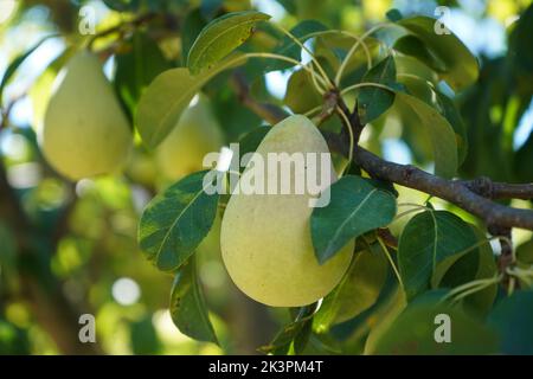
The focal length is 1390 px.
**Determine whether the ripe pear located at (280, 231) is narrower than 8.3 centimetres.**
Yes

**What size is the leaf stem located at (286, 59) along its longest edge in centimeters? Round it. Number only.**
5

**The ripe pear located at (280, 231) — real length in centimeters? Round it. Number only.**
9

